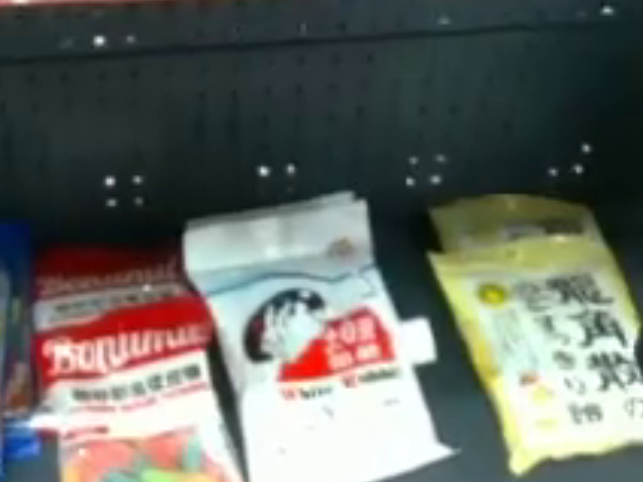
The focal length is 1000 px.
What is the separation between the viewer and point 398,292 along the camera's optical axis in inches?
30.57

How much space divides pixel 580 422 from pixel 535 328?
7.8 cm

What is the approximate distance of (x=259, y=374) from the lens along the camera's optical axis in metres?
0.656

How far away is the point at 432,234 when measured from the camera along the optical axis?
2.730ft

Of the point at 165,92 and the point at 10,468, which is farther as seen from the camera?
the point at 165,92

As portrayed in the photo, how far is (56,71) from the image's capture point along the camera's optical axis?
2.278ft

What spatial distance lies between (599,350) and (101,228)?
384 mm

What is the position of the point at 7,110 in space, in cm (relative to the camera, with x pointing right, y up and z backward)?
(-22.5, 9.3, -70.3)

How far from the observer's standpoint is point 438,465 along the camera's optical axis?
65.9 cm

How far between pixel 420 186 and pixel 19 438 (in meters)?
0.386

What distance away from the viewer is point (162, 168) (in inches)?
30.15

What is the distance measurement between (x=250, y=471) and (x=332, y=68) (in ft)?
0.981

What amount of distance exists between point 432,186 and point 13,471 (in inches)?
16.19

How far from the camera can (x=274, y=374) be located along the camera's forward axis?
65.6 centimetres

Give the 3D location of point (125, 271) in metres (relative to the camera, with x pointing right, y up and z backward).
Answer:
(-0.150, -0.024, -0.754)

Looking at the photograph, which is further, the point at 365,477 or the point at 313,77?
the point at 313,77

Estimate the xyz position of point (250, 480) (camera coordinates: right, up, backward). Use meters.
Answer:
(-0.046, -0.155, -0.628)

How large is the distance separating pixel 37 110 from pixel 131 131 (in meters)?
0.071

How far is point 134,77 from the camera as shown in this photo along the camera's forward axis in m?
0.712

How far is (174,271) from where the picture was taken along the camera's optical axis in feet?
2.486
